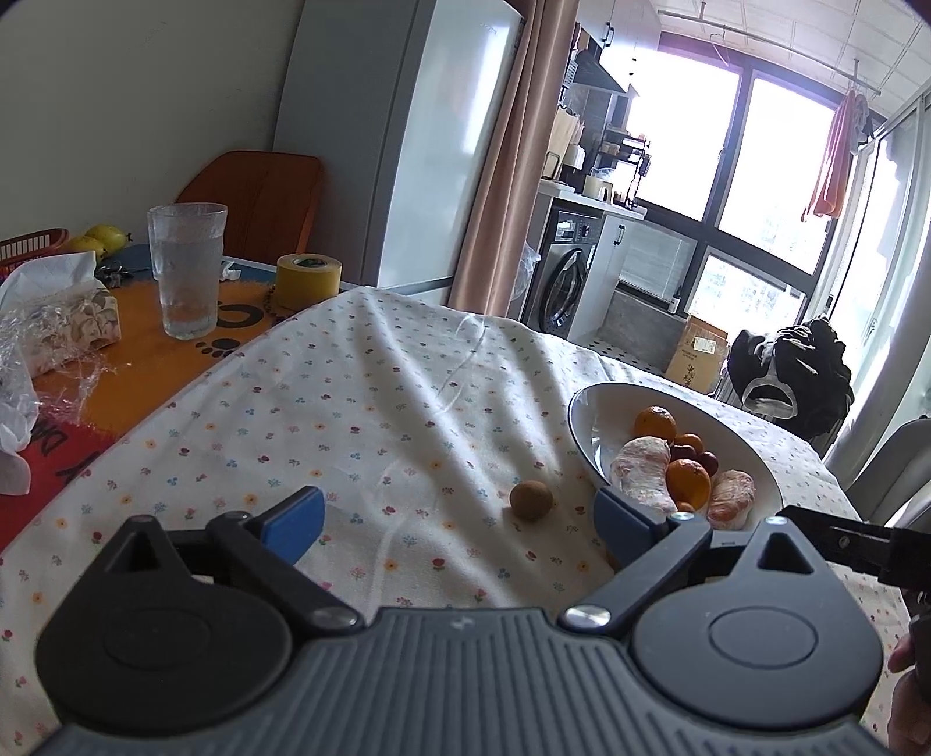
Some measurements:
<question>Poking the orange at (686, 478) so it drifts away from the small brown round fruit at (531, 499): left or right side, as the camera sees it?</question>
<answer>Left</answer>
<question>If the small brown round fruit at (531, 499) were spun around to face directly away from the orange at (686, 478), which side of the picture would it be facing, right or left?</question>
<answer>Left</answer>
